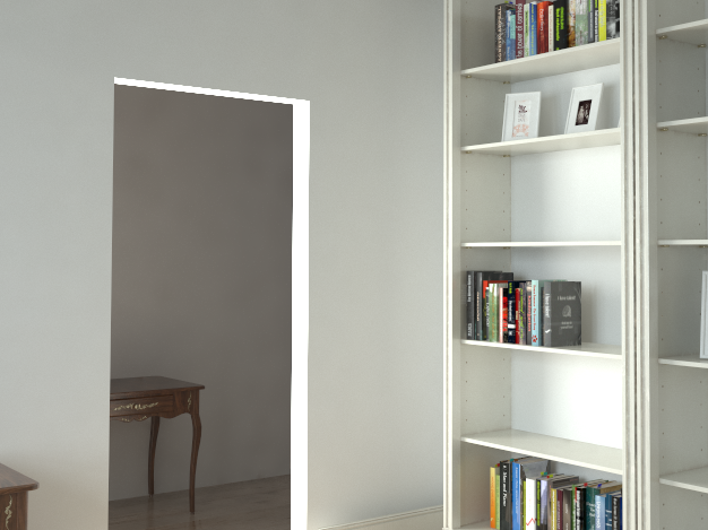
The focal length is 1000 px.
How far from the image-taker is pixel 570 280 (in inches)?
166

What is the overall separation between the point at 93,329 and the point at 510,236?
6.13 feet

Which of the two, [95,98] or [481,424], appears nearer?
[95,98]

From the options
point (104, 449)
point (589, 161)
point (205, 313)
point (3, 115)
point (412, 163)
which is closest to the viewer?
point (3, 115)

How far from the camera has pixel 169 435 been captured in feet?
18.7

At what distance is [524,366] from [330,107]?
4.63 ft

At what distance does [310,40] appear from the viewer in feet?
14.1

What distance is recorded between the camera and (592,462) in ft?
12.3

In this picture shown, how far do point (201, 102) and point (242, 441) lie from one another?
6.62 ft

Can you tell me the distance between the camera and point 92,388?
3699 millimetres

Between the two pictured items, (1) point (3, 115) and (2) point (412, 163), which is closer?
(1) point (3, 115)

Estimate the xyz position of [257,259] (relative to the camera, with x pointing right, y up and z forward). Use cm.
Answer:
(-58, 4, 605)

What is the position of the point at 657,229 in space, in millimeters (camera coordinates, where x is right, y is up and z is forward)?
(1061, 124, 3530)

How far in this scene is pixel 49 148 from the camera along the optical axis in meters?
3.58

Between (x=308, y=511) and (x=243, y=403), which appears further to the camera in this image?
(x=243, y=403)

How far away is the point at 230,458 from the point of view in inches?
234

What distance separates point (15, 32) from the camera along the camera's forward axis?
3.50 meters

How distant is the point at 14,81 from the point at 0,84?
50mm

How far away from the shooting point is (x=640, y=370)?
3.49 m

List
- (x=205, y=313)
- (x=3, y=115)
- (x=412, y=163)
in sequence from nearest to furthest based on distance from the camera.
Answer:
(x=3, y=115), (x=412, y=163), (x=205, y=313)

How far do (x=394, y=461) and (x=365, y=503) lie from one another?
0.23 metres

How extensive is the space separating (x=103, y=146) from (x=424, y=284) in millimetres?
1693

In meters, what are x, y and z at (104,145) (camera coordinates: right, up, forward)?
(-0.93, 0.45, 3.71)
